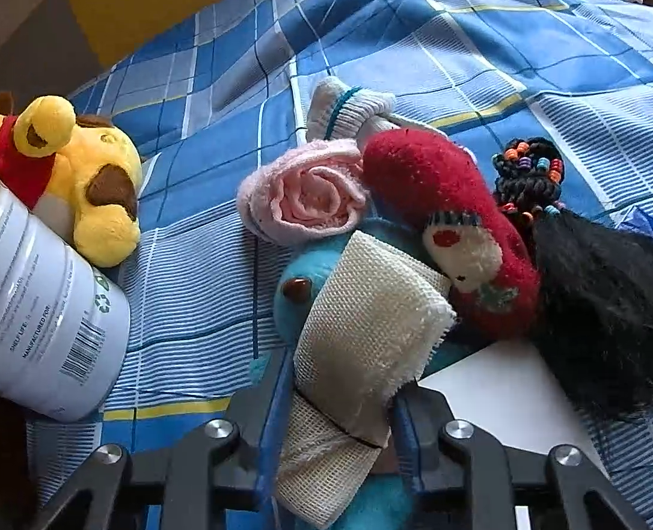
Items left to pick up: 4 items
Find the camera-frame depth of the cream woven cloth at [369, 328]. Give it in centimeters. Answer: Estimated at 10.0 centimetres.
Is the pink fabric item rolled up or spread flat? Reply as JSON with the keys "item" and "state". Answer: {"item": "pink fabric", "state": "rolled up"}
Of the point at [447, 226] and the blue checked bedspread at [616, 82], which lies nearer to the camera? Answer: The point at [447, 226], I think.
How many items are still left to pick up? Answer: 4 items left
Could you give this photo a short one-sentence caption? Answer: A robot gripper reaches into a pile of soft toys and fabric items on a blue checked cloth.
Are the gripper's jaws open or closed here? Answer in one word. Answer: Open
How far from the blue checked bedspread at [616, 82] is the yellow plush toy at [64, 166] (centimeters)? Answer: Close to 44.9 centimetres.
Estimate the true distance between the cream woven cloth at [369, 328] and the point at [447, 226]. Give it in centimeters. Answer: The distance is about 4.6 centimetres.
